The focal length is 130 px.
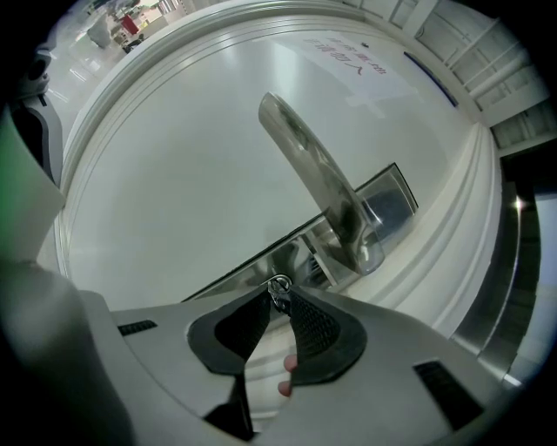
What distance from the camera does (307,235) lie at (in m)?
0.120

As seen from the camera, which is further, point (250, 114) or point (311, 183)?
point (250, 114)

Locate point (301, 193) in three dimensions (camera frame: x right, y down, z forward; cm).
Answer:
(2.3, -3.0, 13.6)

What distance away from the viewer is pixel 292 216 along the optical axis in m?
0.135

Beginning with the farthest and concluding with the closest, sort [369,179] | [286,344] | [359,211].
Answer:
1. [369,179]
2. [286,344]
3. [359,211]

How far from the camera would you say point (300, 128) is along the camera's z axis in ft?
0.217

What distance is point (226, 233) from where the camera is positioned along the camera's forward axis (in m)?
0.136

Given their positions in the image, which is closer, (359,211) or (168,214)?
(359,211)

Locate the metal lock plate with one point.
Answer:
(253, 273)

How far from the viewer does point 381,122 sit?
0.444 ft

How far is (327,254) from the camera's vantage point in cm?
11.7

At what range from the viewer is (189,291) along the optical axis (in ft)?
0.438

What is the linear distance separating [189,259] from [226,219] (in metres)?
0.069

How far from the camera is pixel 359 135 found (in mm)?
136

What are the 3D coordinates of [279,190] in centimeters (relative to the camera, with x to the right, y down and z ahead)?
(0.0, -3.4, 13.6)

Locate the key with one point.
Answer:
(278, 288)

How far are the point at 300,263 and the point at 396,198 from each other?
0.138m

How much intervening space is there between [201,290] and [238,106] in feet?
0.787
